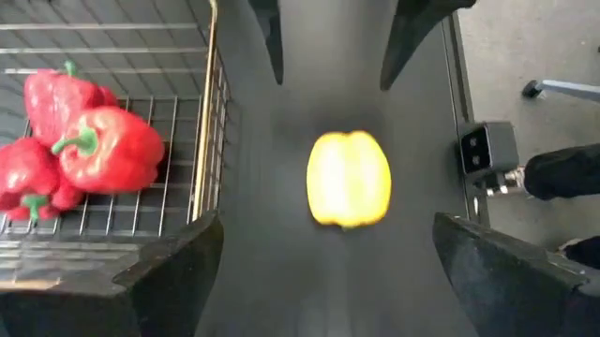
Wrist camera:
the yellow bell pepper at pixel (349, 176)_width ... 72 mm
the red bell pepper at pixel (111, 148) span across ... 84 mm
line length the green stem at pixel (86, 141) to the red bell pepper at pixel (111, 148) ... 21 mm
